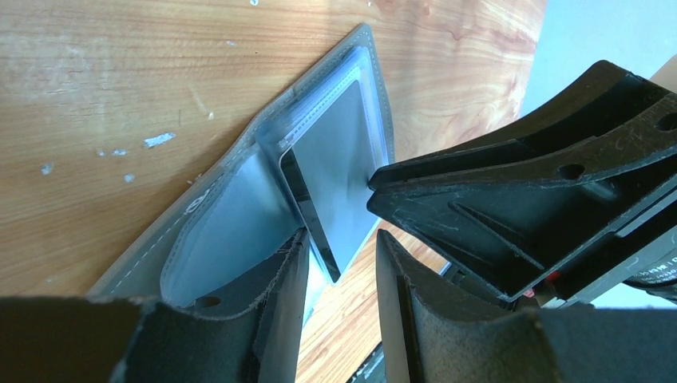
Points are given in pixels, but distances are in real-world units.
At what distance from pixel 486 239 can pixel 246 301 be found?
0.12 m

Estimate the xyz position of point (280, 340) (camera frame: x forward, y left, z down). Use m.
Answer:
(0.076, 0.014, 0.032)

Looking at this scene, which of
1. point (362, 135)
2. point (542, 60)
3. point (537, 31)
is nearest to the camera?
point (362, 135)

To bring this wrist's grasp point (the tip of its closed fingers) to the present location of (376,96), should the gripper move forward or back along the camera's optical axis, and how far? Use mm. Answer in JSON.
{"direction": "forward", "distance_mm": 22}

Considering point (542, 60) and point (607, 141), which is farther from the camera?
point (542, 60)

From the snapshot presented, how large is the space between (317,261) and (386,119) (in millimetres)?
87

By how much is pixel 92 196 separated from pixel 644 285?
0.22 metres

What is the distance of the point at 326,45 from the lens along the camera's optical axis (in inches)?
5.64

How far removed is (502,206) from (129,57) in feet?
0.47

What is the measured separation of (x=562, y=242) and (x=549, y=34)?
0.54 metres

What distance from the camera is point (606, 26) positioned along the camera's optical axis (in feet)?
1.64

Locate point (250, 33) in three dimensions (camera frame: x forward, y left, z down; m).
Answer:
(0.113, 0.031, -0.053)

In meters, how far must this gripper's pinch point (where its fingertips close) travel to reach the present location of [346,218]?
0.02

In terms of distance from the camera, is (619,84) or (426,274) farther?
(619,84)

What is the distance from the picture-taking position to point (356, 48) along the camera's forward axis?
15.5 centimetres

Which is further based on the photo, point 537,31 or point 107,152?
point 537,31

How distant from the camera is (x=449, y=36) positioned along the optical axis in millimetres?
243

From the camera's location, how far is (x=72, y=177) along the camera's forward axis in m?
0.08

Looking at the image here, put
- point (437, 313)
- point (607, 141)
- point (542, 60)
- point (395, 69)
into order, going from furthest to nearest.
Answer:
point (542, 60) > point (395, 69) > point (607, 141) > point (437, 313)

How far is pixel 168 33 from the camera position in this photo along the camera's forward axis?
0.302 feet

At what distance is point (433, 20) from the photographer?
21.6cm

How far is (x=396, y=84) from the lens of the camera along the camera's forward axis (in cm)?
20.0

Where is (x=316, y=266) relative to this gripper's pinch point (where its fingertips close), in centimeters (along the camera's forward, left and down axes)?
(1.4, 1.2, 1.7)

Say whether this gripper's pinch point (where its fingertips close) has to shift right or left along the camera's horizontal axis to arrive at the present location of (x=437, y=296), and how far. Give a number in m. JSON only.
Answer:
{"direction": "right", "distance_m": 0.023}

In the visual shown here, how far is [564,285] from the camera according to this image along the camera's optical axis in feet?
0.50

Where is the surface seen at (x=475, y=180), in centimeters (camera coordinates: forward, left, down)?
(14.1, -5.4, -0.6)

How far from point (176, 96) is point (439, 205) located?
0.359 ft
